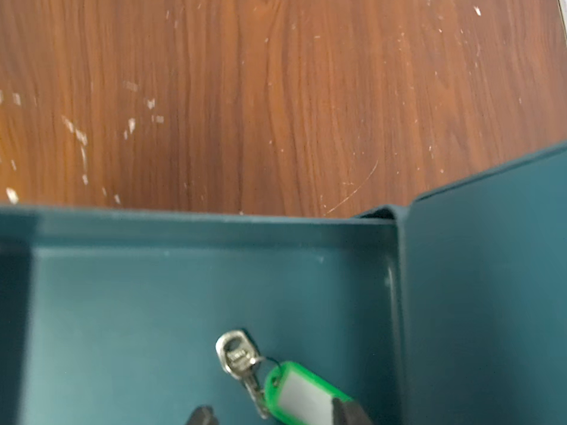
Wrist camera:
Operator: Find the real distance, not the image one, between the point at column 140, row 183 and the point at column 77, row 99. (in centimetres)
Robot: 6.5 cm
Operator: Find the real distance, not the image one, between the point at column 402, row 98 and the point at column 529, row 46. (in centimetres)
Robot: 24.0 cm
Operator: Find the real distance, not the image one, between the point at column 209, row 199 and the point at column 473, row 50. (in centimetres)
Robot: 36.3 cm
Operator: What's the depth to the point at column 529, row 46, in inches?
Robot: 20.2 in
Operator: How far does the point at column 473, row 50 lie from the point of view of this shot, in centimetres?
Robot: 46.4 cm
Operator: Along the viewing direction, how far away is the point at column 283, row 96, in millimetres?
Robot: 327 mm
